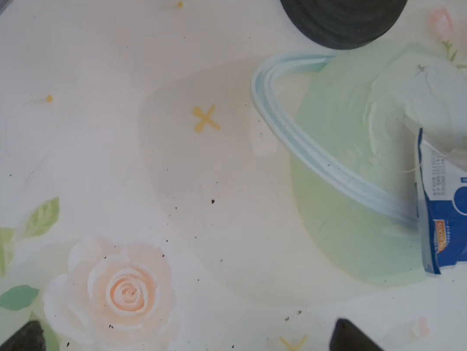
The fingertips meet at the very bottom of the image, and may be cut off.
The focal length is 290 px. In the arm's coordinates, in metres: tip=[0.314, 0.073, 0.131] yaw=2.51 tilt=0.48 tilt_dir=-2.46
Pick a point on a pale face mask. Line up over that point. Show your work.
Pale face mask: pixel (348, 155)
Spot straight below the gripper: (169, 243)
Gap right in the image: about 0.150 m
Gap up in the image: about 0.063 m
Image right, in the arm's axes = (cos(yaw), sin(yaw)) = (cos(2.51), sin(2.51)) = (-0.807, 0.590)
Image up, in the arm's axes = (-sin(yaw), cos(yaw)) = (-0.590, -0.807)
Move = gap right * image right + gap up * image up = 0.150 * (-0.807, 0.590) + 0.063 * (-0.590, -0.807) = (-0.158, 0.038) m
Goal = tip + move = (0.314, 0.073) + (-0.158, 0.038) = (0.156, 0.111) m
Length of the move = sqrt((-0.158)^2 + 0.038^2) = 0.163 m
Lined up before the move (within 0.02 m)? 0.163 >= 0.02, so no
